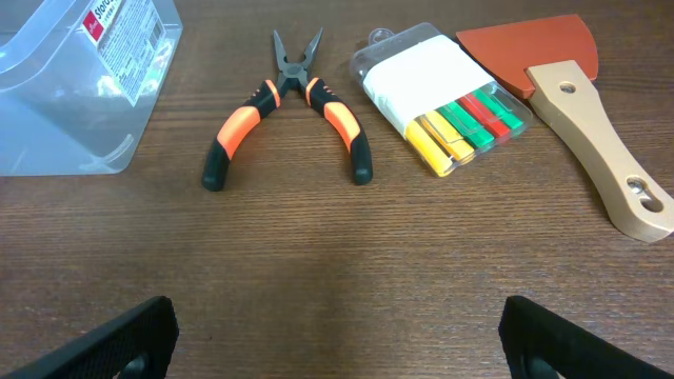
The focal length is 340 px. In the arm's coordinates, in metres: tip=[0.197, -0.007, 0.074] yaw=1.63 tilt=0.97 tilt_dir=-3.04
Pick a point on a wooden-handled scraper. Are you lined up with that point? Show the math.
Wooden-handled scraper: at (579, 100)
Spot straight below the gripper: (343, 349)
Error right in the picture ~ 0.157 m
Error up in the picture ~ 0.148 m
Picture right, in the arm's axes = (cos(yaw), sin(yaw)) = (cos(1.63), sin(1.63)) = (-0.059, 0.998)
Picture up, in the arm's axes = (-sin(yaw), cos(yaw)) = (-0.998, -0.059)
Move = error right * picture right + error up * picture up = 0.157 * (-0.059, 0.998) + 0.148 * (-0.998, -0.059) = (-0.157, 0.148) m
Target = tip + move = (0.197, -0.007) + (-0.157, 0.148) = (0.040, 0.141) m
Distance to move = sqrt((-0.157)**2 + 0.148**2) = 0.216 m
Lined up (within 0.02 m)? 0.216 >= 0.02, so no
